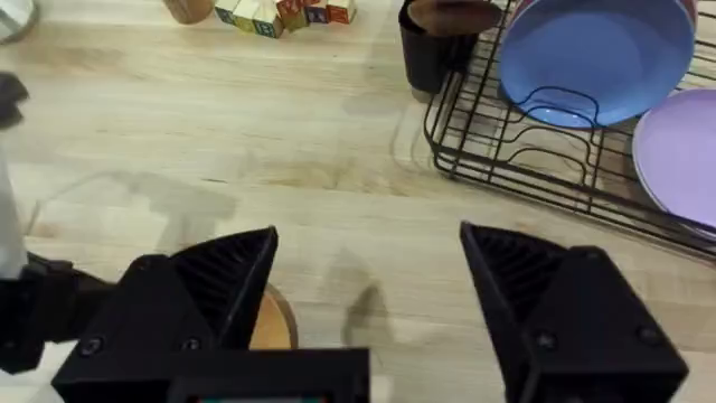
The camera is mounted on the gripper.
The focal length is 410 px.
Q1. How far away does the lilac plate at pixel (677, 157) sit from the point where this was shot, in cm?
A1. Along the camera's viewing axis, the lilac plate at pixel (677, 157) is 45 centimetres out.

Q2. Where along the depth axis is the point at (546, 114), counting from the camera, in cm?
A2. Looking through the camera, the point at (546, 114) is about 50 centimetres away.

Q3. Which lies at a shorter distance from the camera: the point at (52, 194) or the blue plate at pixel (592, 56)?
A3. Checking the point at (52, 194) against the blue plate at pixel (592, 56), the one with less depth is the blue plate at pixel (592, 56).

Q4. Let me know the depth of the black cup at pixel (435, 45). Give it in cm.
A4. The black cup at pixel (435, 45) lies at roughly 41 centimetres from the camera.

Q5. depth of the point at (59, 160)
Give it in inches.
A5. The estimated depth of the point at (59, 160) from the camera is 21 inches.

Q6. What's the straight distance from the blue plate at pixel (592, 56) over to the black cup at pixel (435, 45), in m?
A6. Going straight from the blue plate at pixel (592, 56) to the black cup at pixel (435, 45) covers 0.17 metres.

